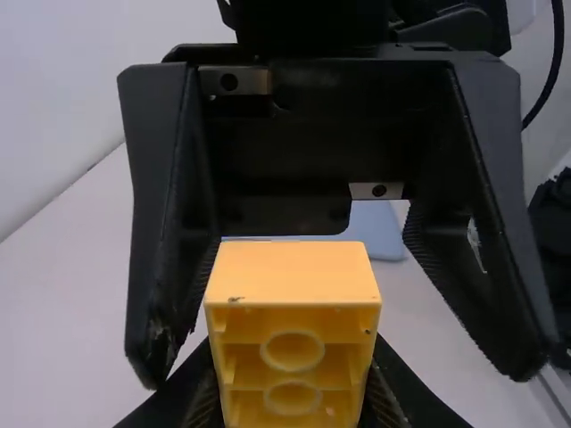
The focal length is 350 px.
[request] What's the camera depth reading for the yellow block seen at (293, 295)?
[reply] That's 6.2 centimetres.
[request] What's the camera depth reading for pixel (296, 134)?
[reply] That's 11.5 centimetres.
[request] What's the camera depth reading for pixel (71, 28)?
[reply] That's 60.9 centimetres.
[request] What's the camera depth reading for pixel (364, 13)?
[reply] That's 10.7 centimetres.
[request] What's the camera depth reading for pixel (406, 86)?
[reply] That's 10.5 centimetres.
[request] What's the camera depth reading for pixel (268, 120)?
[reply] That's 11.2 centimetres.
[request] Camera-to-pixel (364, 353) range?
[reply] It's 6.8 centimetres away.
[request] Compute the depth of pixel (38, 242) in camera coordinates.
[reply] It's about 48.2 centimetres away.
